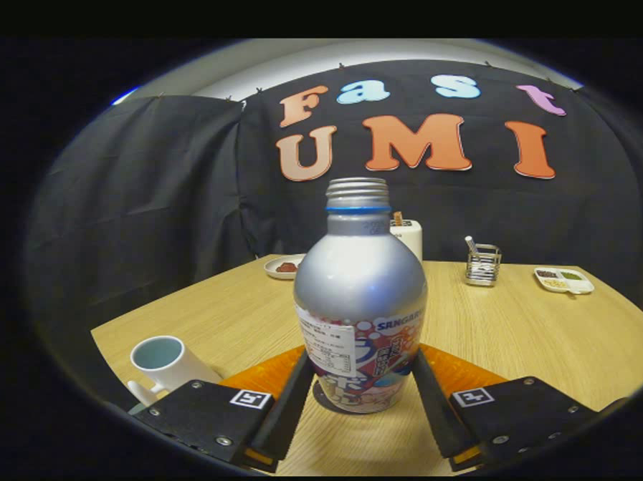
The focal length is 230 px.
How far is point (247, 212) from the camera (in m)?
1.04
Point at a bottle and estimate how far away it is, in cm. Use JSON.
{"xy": [360, 278], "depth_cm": 9.4}
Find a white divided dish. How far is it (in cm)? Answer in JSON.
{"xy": [274, 274], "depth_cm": 66.0}
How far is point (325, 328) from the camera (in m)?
0.10
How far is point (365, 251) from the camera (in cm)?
9.8
